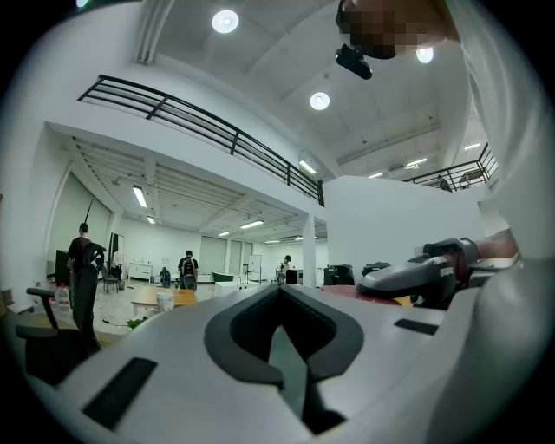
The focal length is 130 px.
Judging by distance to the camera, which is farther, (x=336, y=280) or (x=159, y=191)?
(x=159, y=191)

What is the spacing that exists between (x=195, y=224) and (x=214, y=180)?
14.775ft

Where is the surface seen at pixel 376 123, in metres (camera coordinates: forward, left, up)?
(3.933, -4.157, 4.106)

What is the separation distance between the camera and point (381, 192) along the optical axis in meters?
3.199

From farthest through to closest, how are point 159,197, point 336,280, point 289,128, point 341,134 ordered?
point 341,134
point 289,128
point 159,197
point 336,280

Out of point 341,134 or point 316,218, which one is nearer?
point 316,218

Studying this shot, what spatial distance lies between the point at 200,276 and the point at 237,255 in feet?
7.511

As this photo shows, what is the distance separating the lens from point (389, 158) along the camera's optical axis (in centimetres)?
550.9

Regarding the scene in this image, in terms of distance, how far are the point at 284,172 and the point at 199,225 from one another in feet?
15.504

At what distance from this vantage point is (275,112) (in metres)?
3.430

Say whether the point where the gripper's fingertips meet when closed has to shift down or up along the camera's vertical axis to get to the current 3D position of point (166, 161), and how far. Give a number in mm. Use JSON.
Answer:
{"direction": "up", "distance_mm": 902}

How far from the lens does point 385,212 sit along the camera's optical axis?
3069mm

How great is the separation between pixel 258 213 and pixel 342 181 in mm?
2996

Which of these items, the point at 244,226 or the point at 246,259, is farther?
the point at 246,259

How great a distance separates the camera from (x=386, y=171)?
254.43 inches

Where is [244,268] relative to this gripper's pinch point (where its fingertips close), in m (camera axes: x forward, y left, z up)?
(6.771, 1.841, -2.540)

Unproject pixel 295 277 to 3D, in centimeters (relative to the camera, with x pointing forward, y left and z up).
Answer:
(374.4, -53.6, -167.5)

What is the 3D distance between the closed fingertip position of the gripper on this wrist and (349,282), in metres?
2.408

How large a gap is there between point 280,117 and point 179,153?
11.470 ft

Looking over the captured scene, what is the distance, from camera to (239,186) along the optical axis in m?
2.196

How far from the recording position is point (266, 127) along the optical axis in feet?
11.416

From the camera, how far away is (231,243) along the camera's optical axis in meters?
6.998

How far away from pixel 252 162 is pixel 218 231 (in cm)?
482.4

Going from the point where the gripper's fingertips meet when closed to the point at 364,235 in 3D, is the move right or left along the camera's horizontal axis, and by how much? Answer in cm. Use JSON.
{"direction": "right", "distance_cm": 245.0}

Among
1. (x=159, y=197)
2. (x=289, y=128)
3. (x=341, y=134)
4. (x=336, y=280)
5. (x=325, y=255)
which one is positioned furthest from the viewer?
(x=325, y=255)

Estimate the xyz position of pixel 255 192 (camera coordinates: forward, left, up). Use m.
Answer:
(2.408, 0.413, 0.536)

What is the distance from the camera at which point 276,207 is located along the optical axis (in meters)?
3.760
